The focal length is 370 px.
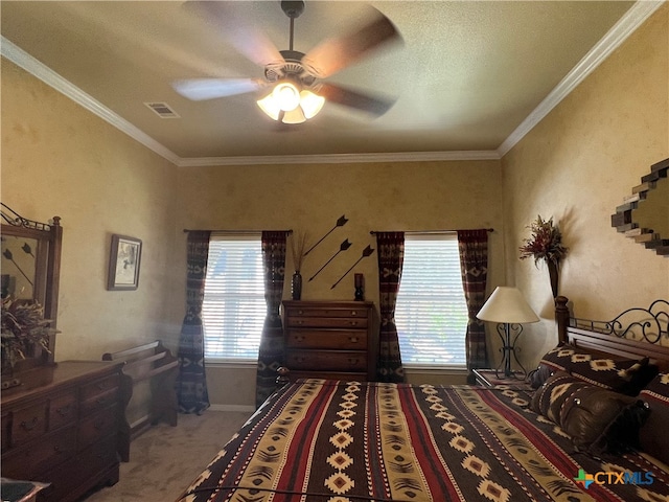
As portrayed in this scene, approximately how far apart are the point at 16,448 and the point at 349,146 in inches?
141

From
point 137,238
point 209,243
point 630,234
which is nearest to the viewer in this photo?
point 630,234

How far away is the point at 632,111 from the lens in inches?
82.0

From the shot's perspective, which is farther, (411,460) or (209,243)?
(209,243)

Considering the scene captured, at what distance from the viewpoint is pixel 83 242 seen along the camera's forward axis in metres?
3.04

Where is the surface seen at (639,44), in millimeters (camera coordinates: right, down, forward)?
(1684, -1141, 2035)

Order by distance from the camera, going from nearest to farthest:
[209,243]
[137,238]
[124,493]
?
[124,493] → [137,238] → [209,243]

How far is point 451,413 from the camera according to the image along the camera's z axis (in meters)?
2.09

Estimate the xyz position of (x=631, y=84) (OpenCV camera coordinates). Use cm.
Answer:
(169, -95, 209)

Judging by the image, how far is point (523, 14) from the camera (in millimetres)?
2045

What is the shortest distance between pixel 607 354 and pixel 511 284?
6.14ft

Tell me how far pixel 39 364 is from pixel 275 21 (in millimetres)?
2736

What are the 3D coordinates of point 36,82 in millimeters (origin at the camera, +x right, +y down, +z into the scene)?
(-2103, -1189, 2594)

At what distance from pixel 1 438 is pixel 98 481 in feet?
3.05

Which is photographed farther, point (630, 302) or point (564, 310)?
point (564, 310)

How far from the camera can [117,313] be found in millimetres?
3473

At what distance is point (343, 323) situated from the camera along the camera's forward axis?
3.80 meters

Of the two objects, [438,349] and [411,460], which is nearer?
[411,460]

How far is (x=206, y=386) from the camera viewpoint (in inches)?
169

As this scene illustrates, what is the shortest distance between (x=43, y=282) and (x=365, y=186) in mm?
3141

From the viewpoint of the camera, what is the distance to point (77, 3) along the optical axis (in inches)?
79.2

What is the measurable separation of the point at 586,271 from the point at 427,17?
6.45 ft

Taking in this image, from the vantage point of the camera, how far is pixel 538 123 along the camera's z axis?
10.7 ft
